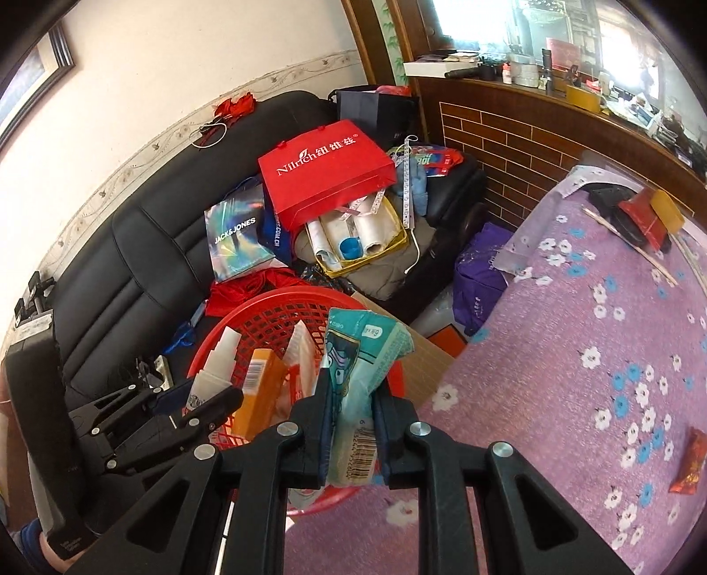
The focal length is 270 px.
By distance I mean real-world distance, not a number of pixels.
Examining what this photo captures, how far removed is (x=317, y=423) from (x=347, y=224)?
27.52 inches

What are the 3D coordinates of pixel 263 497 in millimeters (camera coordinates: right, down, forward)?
(-20, 44, 48)

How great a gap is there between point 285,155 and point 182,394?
808 millimetres

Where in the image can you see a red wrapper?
(687, 465)

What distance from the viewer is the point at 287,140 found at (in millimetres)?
868

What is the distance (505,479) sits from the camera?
0.049 metres

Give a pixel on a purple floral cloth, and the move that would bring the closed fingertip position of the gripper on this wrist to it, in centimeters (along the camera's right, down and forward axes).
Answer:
(575, 332), offset (21.5, -1.1, 6.2)

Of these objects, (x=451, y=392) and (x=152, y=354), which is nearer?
(x=451, y=392)

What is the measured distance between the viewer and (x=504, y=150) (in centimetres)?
68.7

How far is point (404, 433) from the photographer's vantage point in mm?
75

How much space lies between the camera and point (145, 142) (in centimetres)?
70.4

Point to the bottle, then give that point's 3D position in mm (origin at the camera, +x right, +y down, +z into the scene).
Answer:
(217, 363), at (-95, 41, 177)

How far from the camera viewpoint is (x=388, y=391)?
9.7 centimetres

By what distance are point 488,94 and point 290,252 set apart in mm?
842

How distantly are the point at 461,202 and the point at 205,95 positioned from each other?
1.103 m

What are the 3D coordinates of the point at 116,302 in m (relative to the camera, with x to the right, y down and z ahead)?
(-0.857, -0.012, 0.725)

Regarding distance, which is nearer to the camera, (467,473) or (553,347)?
(467,473)

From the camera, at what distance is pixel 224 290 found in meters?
0.807

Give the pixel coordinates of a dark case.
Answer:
(609,198)

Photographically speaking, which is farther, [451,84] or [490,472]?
[451,84]

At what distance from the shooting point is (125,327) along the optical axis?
0.752 m

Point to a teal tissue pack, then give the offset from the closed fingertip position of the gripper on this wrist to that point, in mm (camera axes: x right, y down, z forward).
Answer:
[358,367], offset (3, -13, -28)
